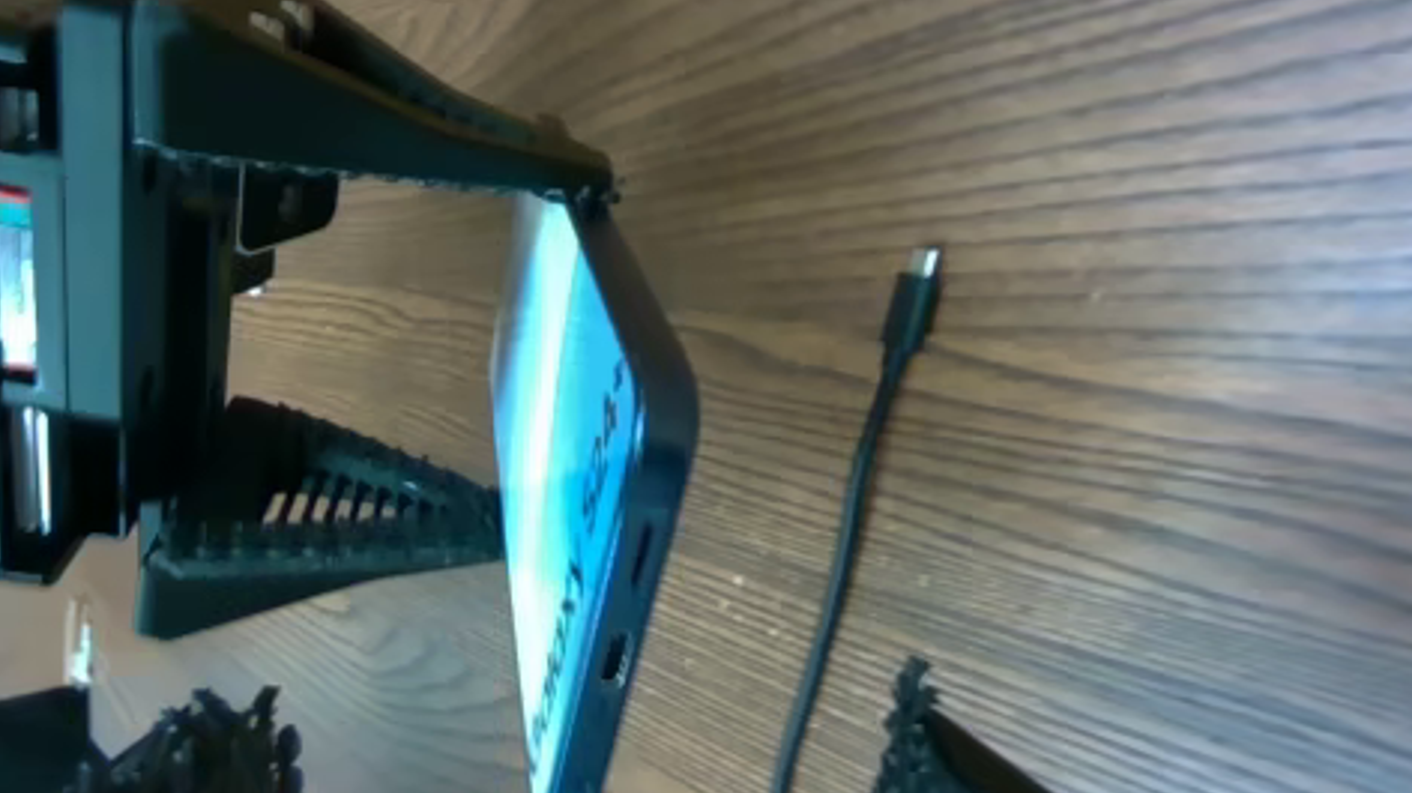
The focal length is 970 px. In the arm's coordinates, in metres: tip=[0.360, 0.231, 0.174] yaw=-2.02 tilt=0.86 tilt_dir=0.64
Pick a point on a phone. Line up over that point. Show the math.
Phone: pixel (620, 507)
Where the gripper would land: (1156, 507)
Error right in the picture ≈ -0.011 m
Error up in the picture ≈ 0.020 m
Picture right, in the arm's axes = (cos(yaw), sin(yaw)) = (cos(-2.02), sin(-2.02)) = (-0.434, -0.901)
Picture up, in the arm's axes = (-sin(yaw), cos(yaw)) = (0.901, -0.434)
Move = error right · picture right + error up · picture up = -0.011 · (-0.434, -0.901) + 0.020 · (0.901, -0.434) = (0.023, 0.001) m
New position = tip + move = (0.360, 0.231) + (0.023, 0.001) = (0.383, 0.232) m
Length of the move = √(0.023² + 0.001²) = 0.023 m
Lined up to begin with (within 0.02 m)? 0.023 ≥ 0.02, so no
